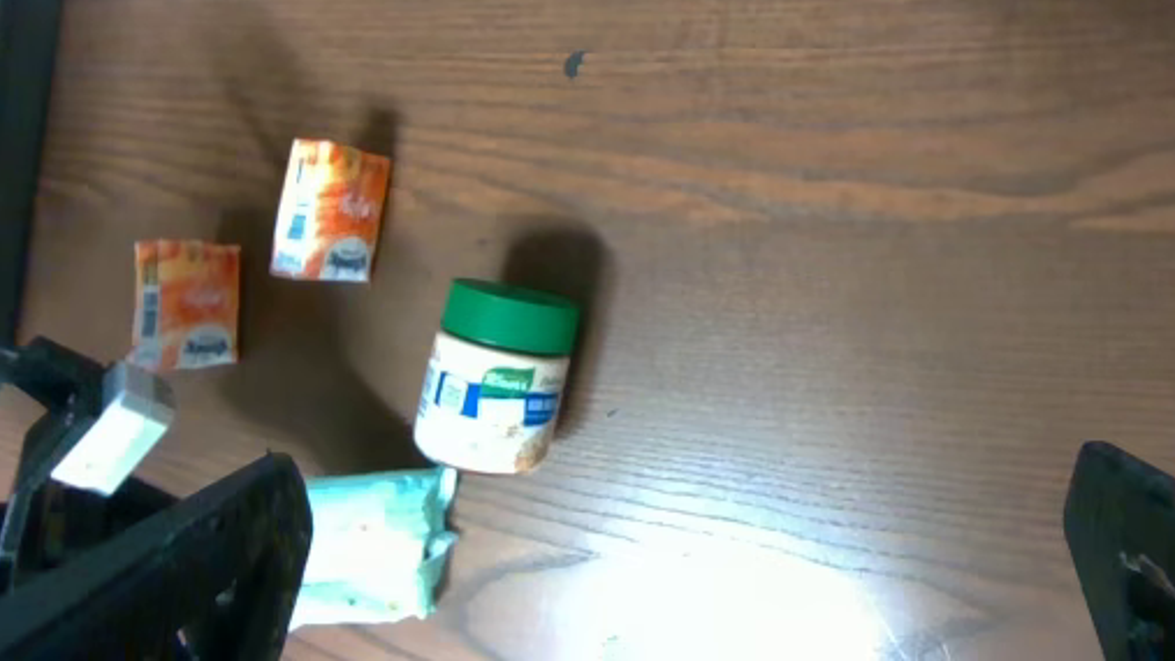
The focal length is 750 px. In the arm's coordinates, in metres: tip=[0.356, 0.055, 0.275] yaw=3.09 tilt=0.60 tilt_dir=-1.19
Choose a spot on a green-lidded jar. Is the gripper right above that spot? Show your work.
Green-lidded jar: pixel (508, 325)
Spot straight below the gripper: (837, 373)
Offset right in the image ≈ -0.144 m
Offset up in the image ≈ 0.022 m
Image right, in the arm's axes = (cos(yaw), sin(yaw)) = (cos(3.09), sin(3.09)) = (-0.999, 0.052)
Image up, in the arm's axes = (-sin(yaw), cos(yaw)) = (-0.052, -0.999)
Move = offset right × image right + offset up × image up = -0.144 × (-0.999, 0.052) + 0.022 × (-0.052, -0.999) = (0.143, -0.029) m
Target = tip + move = (0.356, 0.055) + (0.143, -0.029) = (0.499, 0.026) m
Distance to move = √(0.143² + (-0.029)²) = 0.146 m
Lined up (within 0.02 m)? 0.146 ≥ 0.02, so no
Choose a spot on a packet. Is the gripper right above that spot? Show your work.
Packet: pixel (327, 221)
Spot straight below the gripper: (837, 373)
Offset right in the image ≈ -0.263 m
Offset up in the image ≈ 0.076 m
Image right, in the arm's axes = (cos(yaw), sin(yaw)) = (cos(3.09), sin(3.09)) = (-0.999, 0.052)
Image up, in the arm's axes = (-sin(yaw), cos(yaw)) = (-0.052, -0.999)
Move = offset right × image right + offset up × image up = -0.263 × (-0.999, 0.052) + 0.076 × (-0.052, -0.999) = (0.259, -0.090) m
Target = tip + move = (0.356, 0.055) + (0.259, -0.090) = (0.615, -0.035) m
Distance to move = √(0.259² + (-0.090)²) = 0.274 m
Lined up (within 0.02 m)? 0.274 ≥ 0.02, so no
